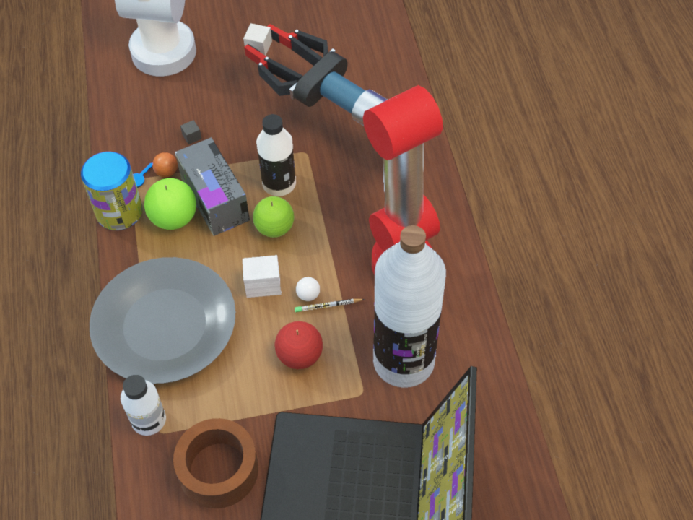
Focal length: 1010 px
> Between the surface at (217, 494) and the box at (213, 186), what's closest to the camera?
Of the surface at (217, 494) and the box at (213, 186), the shallower in depth is the surface at (217, 494).
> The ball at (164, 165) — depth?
The estimated depth of the ball at (164, 165) from the camera is 1.61 meters.
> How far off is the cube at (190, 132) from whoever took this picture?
The cube at (190, 132) lies at roughly 1.66 meters from the camera.
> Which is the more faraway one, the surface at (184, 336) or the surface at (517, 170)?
Depth comparison of the surface at (184, 336) and the surface at (517, 170): the farther is the surface at (517, 170).
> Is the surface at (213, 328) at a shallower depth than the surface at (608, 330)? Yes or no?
Yes
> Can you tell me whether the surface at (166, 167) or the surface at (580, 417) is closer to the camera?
Looking at the surface at (166, 167) and the surface at (580, 417), what sits nearer the lens is the surface at (166, 167).
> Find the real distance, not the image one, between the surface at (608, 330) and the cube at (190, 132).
The surface at (608, 330) and the cube at (190, 132) sit about 1.30 meters from each other.
